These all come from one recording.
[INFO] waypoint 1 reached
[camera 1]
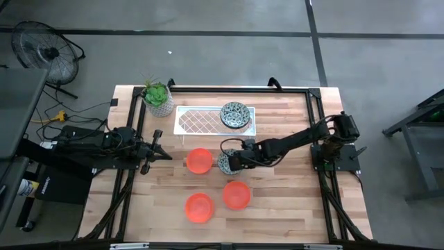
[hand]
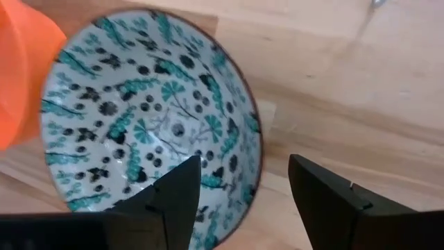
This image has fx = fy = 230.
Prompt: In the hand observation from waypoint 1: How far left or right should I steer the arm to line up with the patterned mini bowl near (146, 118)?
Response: left by 6.5 centimetres

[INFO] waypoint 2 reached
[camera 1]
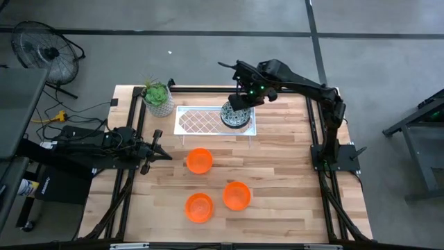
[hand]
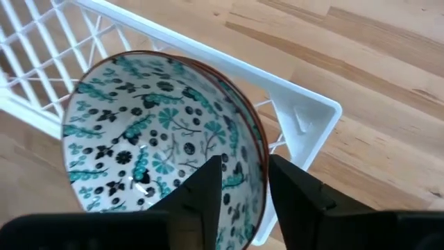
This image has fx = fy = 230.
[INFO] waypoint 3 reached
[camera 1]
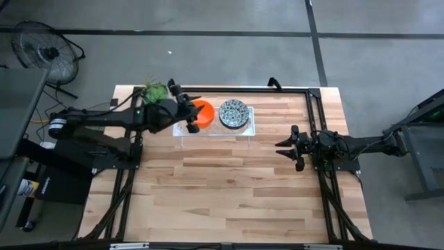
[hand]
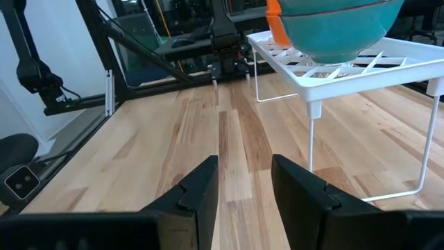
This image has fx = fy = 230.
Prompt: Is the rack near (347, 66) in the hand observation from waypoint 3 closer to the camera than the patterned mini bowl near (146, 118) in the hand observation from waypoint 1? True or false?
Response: false

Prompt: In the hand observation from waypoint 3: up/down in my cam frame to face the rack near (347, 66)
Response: up

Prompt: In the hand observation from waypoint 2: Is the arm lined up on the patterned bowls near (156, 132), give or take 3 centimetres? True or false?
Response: false

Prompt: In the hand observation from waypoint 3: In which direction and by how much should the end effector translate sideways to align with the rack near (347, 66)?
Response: right by 11.0 centimetres

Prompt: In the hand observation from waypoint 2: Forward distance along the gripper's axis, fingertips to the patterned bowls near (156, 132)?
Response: roughly 5.0 centimetres

